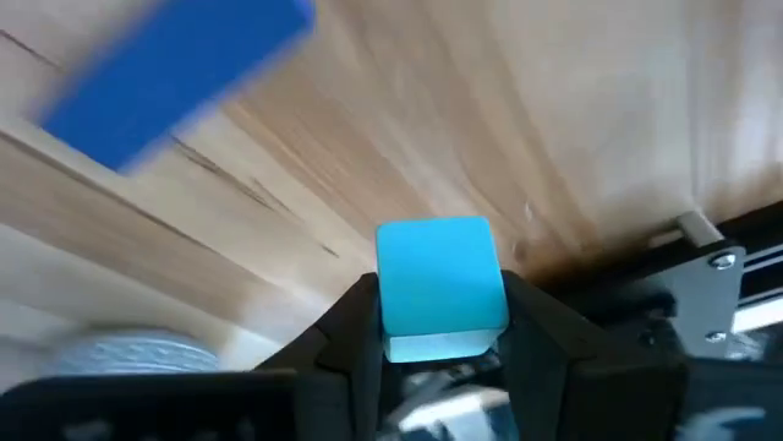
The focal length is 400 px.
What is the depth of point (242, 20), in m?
0.10
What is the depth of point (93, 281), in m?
0.18
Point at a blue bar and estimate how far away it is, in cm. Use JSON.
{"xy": [173, 74], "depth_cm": 10.6}
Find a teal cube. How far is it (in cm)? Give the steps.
Pixel: (441, 288)
Edges: (436, 218), (449, 360)
Size in the image = √((449 − 436)² + (360 − 218)²) = 143 px
Physical size ≈ 3.6 cm
Distance from the camera = focal length × physical size ÷ size in the image = 400 × 3.6 ÷ 143 = 10.1 cm
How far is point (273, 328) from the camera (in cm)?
23.2
